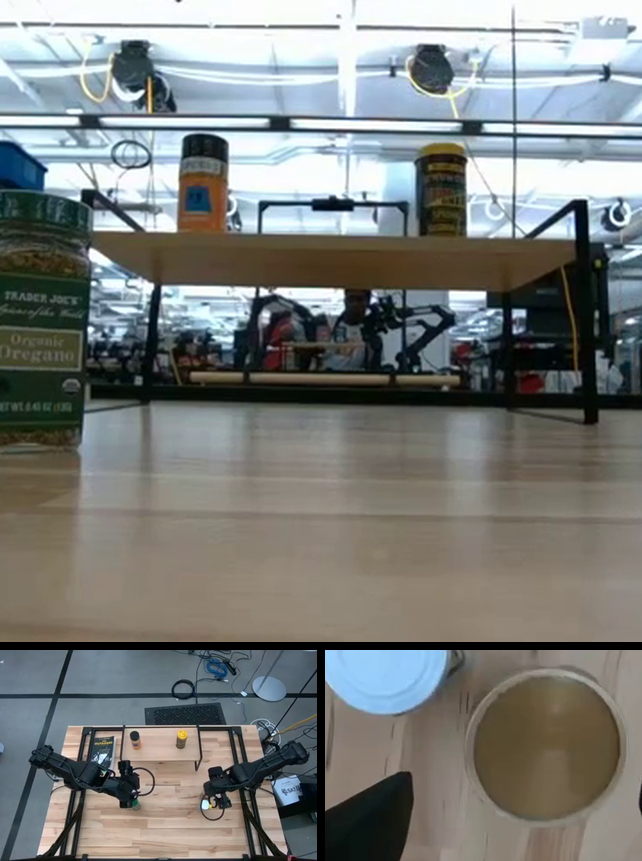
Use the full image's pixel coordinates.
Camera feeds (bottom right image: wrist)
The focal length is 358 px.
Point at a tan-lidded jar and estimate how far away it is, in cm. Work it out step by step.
Pixel: (545, 745)
Edges: (465, 747), (625, 747)
Size in pixels = 625 - 465 = 160 px
Real size: about 5.7 cm
Depth = focal length * real size / size in pixels = 358 * 5.7 / 160 = 12.8 cm
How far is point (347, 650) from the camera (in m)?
0.120
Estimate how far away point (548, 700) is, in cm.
12.3
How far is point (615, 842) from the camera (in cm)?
25.8
